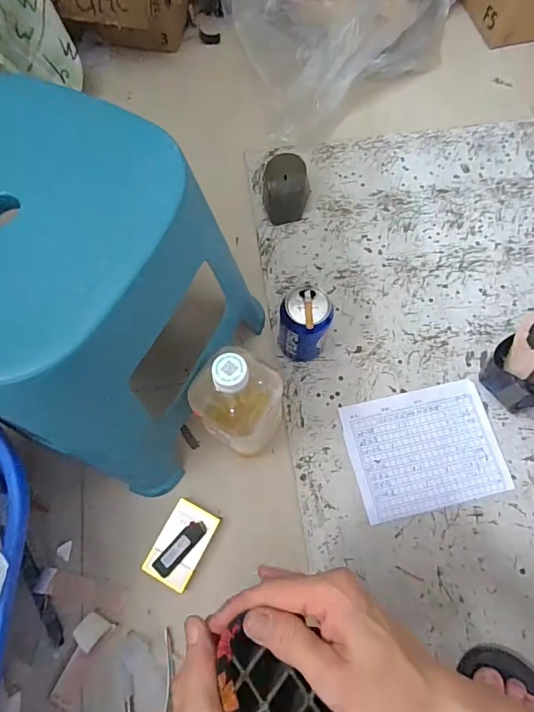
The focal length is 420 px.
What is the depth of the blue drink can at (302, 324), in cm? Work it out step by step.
Opposite edges: (305, 287), (305, 362)
Physical size ≈ 9.7 cm
Apparent size = 362 - 287 = 75 px
Depth = focal length × physical size / apparent size = 420 × 9.7 / 75 = 54.3 cm
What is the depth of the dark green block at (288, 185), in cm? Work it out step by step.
Opposite edges: (284, 152), (286, 224)
Physical size ≈ 11.1 cm
Apparent size = √((286 - 284)² + (224 - 152)²) = 72 px
Depth = focal length × physical size / apparent size = 420 × 11.1 / 72 = 64.8 cm
